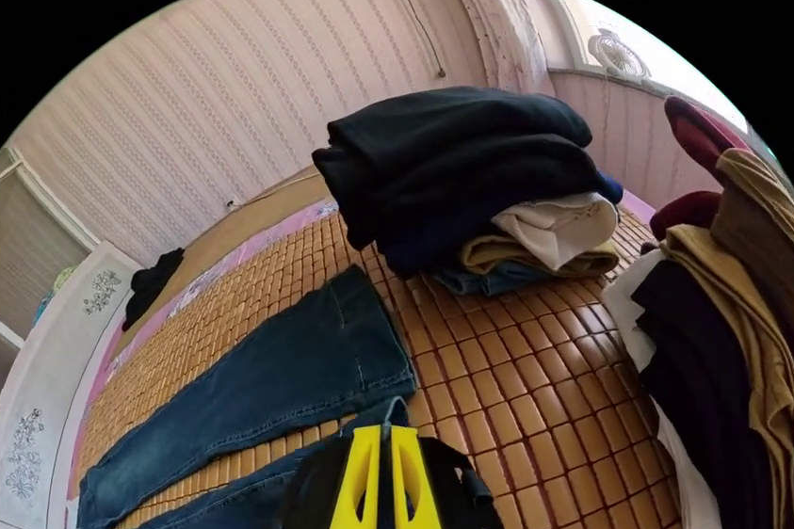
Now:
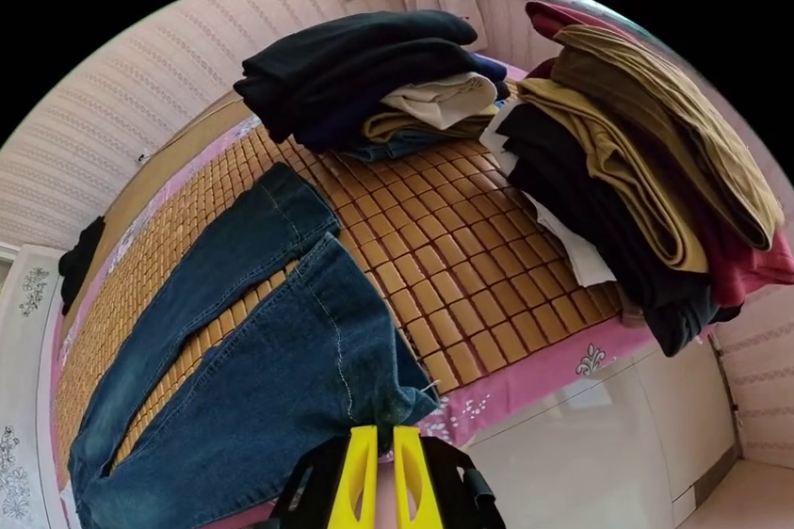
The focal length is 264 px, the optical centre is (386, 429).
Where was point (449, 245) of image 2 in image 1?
[546, 447]
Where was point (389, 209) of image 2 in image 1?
[477, 373]
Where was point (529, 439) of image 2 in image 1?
out of view
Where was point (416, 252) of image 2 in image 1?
[504, 450]
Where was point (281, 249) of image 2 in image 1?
[339, 394]
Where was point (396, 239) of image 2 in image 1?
[481, 423]
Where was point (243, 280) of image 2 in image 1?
[289, 417]
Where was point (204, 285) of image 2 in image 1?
[248, 397]
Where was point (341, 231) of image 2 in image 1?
[415, 393]
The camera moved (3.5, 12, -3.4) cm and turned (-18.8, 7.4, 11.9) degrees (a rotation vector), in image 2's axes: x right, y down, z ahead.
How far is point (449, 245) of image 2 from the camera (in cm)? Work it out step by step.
Same point in image 1: (546, 447)
Lens distortion: too large to triangulate
Depth: about 23.7 cm
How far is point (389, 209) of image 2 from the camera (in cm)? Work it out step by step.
Same point in image 1: (477, 373)
Lens distortion: too large to triangulate
Depth: about 25.4 cm
